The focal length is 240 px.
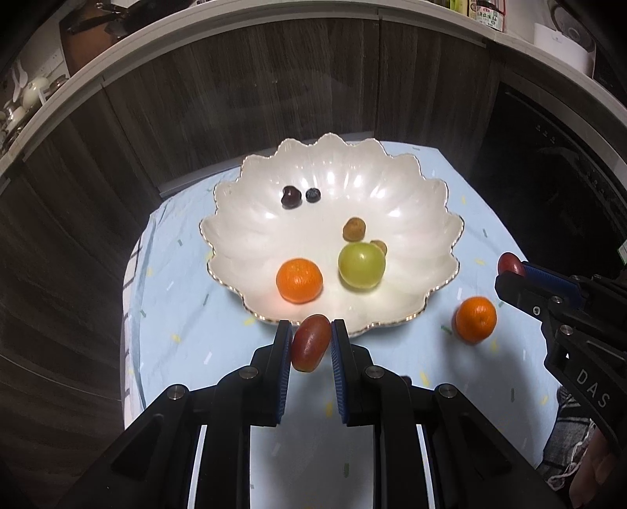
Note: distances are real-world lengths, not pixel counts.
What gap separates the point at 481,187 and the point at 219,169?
84.1 cm

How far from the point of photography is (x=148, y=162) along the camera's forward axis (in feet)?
1.440

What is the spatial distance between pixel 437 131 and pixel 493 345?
642 mm

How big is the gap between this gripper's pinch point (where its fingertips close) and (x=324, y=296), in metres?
0.124

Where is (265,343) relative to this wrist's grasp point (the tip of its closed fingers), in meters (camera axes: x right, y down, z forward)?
(-0.045, 0.045, 0.104)

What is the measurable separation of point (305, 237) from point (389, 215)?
118mm

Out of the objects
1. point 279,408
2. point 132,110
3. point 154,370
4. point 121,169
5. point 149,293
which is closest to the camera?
point 279,408

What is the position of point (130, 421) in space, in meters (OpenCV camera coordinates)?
(-0.215, 0.185, 0.181)

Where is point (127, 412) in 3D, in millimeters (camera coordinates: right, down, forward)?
(-222, 178, 188)

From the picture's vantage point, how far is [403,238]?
28.4 cm

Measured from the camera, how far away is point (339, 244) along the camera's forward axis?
0.952 feet

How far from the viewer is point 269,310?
20.6 cm

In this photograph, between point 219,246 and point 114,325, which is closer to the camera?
point 219,246

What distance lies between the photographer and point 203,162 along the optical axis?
50.2 centimetres

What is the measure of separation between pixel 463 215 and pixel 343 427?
321mm

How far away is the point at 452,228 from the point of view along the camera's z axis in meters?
0.225

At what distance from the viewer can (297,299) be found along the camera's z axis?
0.235m

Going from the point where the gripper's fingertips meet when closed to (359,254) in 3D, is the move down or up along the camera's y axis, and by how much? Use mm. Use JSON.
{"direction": "up", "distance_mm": 46}

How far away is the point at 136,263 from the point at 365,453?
1.297 ft

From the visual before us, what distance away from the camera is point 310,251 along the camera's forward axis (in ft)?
0.948

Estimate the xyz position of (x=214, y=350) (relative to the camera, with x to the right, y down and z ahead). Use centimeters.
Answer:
(-10.2, 9.0, 23.1)

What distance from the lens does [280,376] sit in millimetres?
78

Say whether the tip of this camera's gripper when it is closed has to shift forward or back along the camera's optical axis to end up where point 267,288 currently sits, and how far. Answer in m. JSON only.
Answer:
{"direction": "forward", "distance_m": 0.118}

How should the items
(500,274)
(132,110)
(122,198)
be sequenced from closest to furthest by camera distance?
(500,274) → (132,110) → (122,198)

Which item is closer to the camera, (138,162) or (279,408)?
(279,408)

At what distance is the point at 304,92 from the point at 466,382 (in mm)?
579
